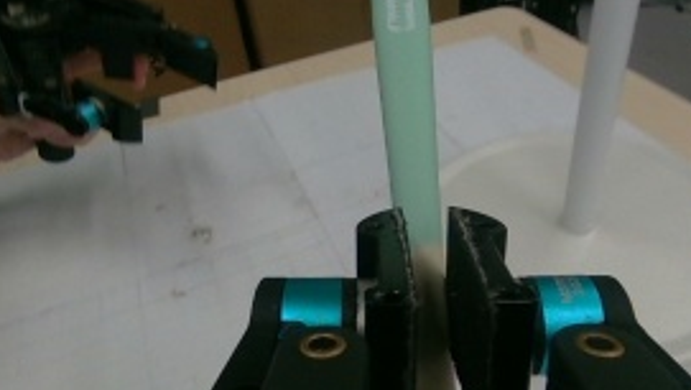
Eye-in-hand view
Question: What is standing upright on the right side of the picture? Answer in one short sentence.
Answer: It is a white pole rising from a round white base.

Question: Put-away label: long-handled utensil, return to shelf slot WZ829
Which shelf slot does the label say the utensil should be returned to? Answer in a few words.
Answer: Shelf slot WZ829

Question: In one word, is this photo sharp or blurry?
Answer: Blurry

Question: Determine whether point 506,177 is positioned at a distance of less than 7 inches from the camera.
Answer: no

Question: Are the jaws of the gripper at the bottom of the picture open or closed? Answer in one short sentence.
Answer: The jaws are slightly open, with a narrow gap between them.

